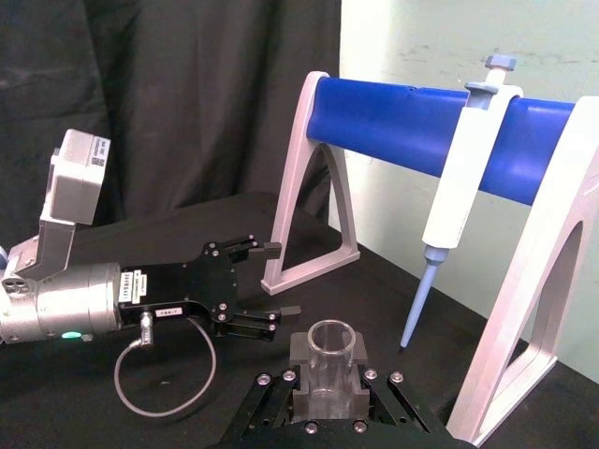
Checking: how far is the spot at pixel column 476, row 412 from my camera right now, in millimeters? 287
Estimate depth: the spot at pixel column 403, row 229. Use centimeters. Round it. 94
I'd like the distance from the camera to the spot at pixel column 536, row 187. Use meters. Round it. 0.25
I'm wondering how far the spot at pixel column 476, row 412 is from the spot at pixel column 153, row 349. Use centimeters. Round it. 33
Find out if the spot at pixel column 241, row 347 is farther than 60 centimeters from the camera no
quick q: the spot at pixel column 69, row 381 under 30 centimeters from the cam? no
